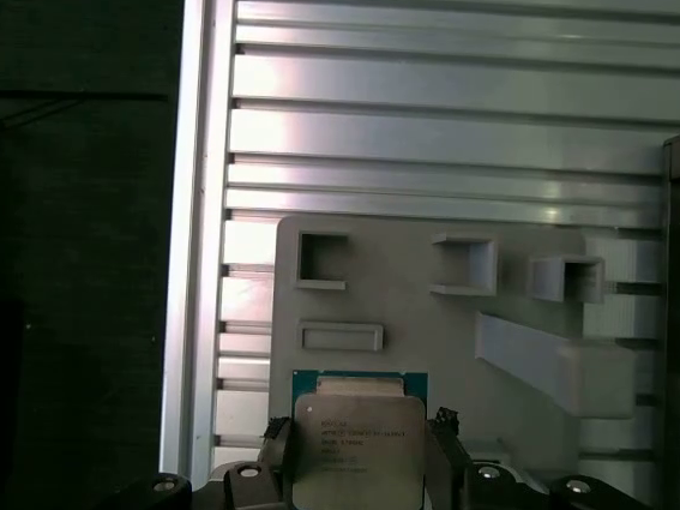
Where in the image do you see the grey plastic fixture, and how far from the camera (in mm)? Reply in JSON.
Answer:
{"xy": [428, 316], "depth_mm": 333}

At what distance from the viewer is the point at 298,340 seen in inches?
12.43

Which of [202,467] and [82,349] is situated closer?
[202,467]

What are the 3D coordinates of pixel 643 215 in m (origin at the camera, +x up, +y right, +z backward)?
(0.029, 0.220, -0.346)

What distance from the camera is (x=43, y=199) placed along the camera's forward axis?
45.61 inches

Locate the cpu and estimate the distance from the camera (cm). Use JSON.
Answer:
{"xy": [359, 449], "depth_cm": 15.4}

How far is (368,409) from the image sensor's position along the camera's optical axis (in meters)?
0.155

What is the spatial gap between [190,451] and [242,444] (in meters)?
0.038

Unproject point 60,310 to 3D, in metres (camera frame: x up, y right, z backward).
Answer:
(-0.136, -0.690, -1.152)

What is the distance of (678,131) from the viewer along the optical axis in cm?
34.7

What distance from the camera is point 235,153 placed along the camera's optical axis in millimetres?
339

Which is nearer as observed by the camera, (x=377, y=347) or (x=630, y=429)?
(x=377, y=347)

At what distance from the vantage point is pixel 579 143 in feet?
1.132

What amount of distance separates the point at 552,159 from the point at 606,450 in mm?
213

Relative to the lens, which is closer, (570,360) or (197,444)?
(570,360)

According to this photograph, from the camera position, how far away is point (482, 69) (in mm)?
343

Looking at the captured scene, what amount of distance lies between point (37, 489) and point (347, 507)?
1336mm

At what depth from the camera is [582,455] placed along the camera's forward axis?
34.2 cm

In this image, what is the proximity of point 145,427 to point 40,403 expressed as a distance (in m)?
0.268
